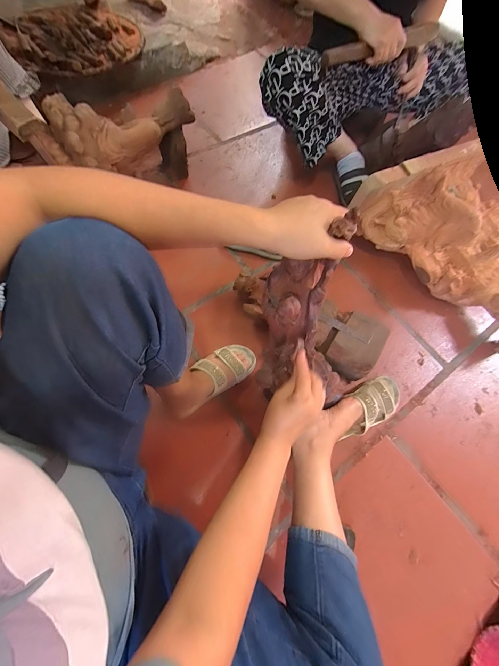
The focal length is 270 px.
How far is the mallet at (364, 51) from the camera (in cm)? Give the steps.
Endpoints: (321, 62), (439, 29)
Actual size ≈ 28.8 cm
Size in pixels = √((439 - 321)² + (62 - 29)²) = 123 px
Distance from the camera = focal length × actual size / size in pixels = 270 × 28.8 / 123 = 63.2 cm
